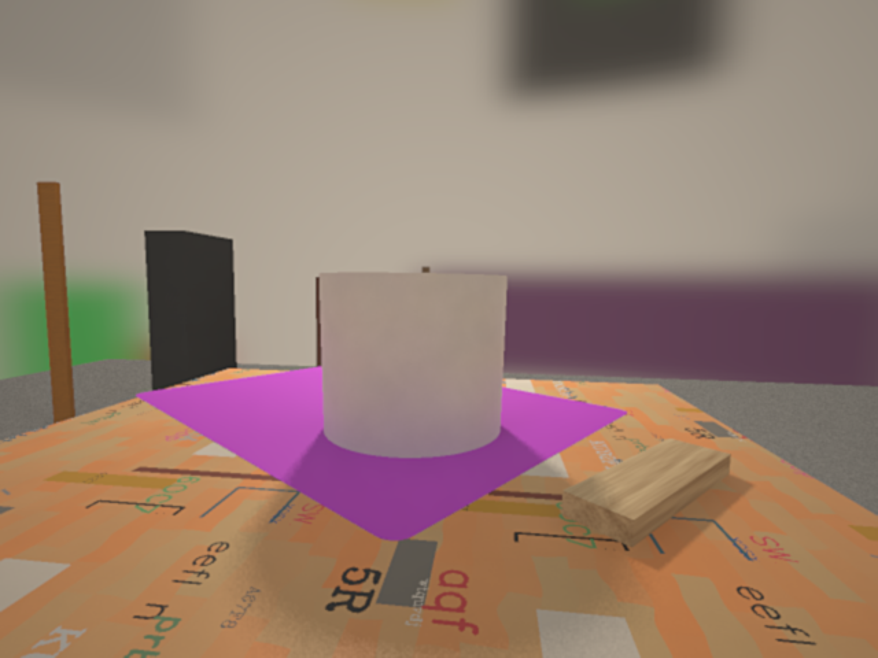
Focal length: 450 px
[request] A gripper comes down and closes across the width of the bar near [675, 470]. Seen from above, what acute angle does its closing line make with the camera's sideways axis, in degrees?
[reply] 50 deg
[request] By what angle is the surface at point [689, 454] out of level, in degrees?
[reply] 0 deg
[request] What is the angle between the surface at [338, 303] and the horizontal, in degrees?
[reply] 89 deg
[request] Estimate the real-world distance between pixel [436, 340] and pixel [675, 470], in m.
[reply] 0.15 m
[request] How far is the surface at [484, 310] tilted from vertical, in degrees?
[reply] 1 deg
